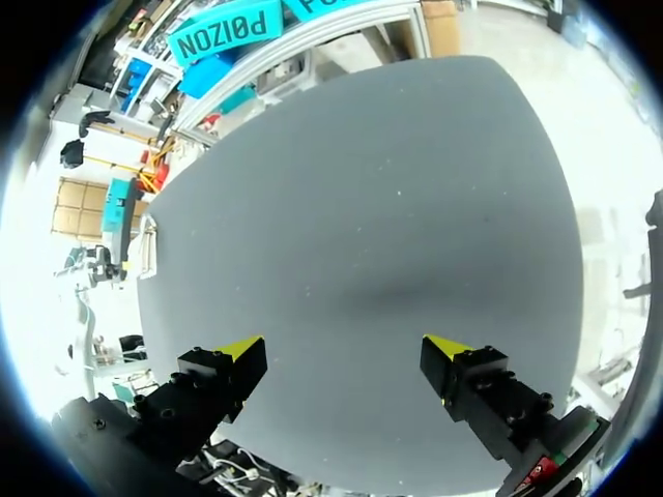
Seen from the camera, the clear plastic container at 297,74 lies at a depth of 75.6cm.
